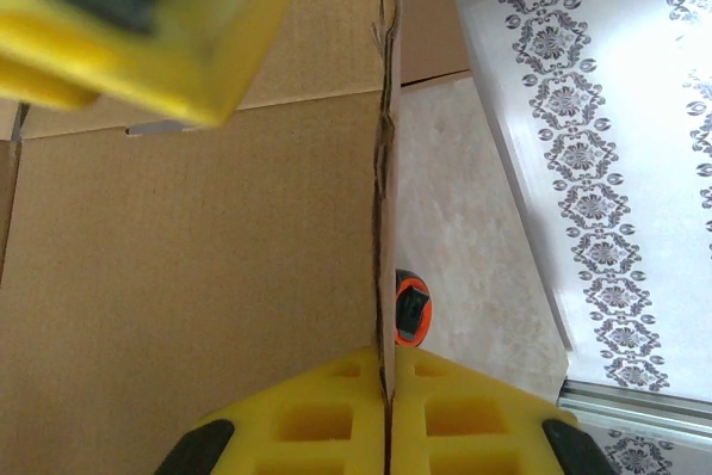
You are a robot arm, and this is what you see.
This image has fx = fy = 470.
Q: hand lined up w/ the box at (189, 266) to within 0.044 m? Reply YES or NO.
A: NO
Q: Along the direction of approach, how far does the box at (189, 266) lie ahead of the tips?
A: Around 46 mm
